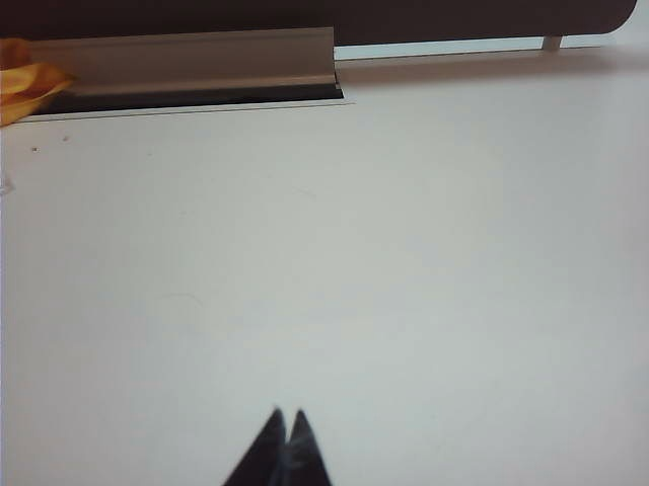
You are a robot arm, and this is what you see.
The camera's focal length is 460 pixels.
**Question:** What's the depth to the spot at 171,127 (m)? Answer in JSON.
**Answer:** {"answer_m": 0.482}

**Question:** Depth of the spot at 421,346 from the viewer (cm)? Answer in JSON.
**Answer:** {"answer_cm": 25.1}

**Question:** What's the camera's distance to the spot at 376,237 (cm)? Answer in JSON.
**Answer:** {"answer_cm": 32.6}

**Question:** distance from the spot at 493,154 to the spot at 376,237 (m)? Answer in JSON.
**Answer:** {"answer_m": 0.167}

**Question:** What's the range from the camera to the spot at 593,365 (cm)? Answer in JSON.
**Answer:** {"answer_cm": 24.0}

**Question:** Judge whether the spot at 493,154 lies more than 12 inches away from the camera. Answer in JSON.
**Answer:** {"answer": true}

